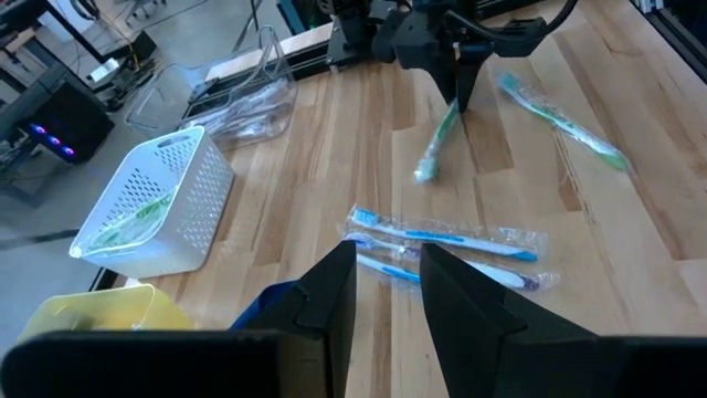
[request] what's the forward distance to the blue-and-white toothbrush at pixel (365,217) from the fingertips along the gripper's pointing direction
Give it in cm.
[reply] 25.7 cm
[request] How far laterally do the gripper fingers have to travel to be aligned with the blue-and-white toothbrush at pixel (365,217)? Give it in cm.
[reply] 0.1 cm to the left
